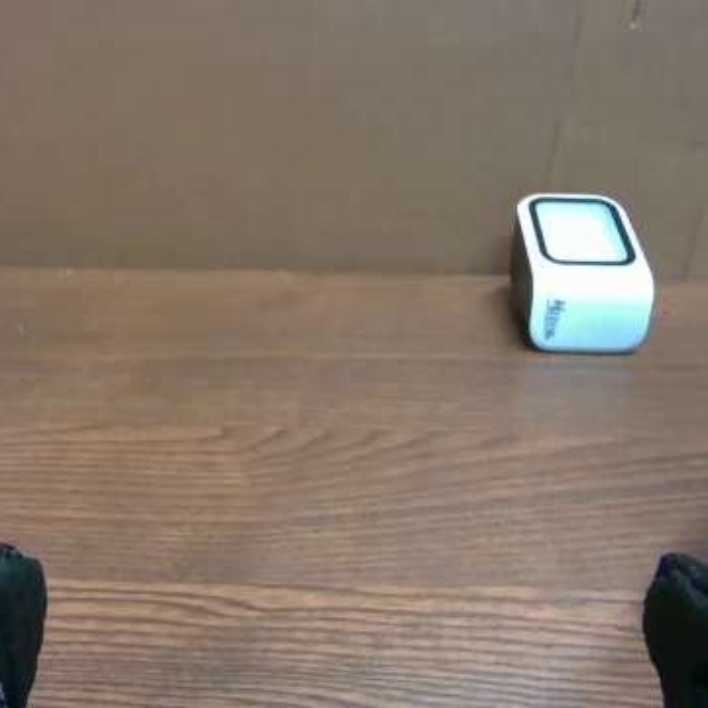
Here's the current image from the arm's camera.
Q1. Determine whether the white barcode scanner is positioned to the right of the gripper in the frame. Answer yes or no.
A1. Yes

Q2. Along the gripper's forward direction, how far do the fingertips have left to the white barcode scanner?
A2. 38.0 centimeters

